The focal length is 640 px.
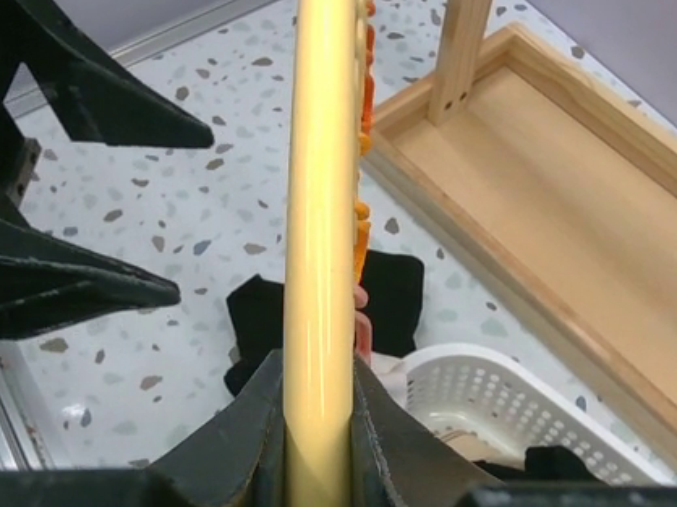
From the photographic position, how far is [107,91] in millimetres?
295

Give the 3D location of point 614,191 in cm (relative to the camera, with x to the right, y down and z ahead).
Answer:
(28.2, -6.2, 65.9)

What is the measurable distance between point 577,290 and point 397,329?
18.2 cm

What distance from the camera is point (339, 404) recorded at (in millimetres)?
100

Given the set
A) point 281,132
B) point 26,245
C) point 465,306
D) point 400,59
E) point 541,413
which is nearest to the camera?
point 26,245

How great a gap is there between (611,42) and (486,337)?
0.39 m

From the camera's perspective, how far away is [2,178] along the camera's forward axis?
0.952 feet

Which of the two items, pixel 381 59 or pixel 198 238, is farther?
pixel 381 59

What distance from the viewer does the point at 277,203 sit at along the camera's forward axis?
26.01 inches

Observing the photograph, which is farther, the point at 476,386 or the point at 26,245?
the point at 476,386

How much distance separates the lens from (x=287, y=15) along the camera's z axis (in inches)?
31.59

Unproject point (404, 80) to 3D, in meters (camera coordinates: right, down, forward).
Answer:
(0.075, -0.199, 0.746)

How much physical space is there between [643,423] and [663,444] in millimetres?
21

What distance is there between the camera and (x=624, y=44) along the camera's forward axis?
0.72 meters

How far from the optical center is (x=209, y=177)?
677 mm

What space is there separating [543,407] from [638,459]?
0.07 metres

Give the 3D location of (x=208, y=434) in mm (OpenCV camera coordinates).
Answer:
(-19, 27, 93)

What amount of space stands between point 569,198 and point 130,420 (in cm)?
47.6

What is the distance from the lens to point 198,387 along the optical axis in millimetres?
560

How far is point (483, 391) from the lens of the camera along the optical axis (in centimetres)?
51.3

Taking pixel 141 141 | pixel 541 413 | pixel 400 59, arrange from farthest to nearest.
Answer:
pixel 400 59, pixel 541 413, pixel 141 141

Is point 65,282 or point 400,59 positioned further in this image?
point 400,59
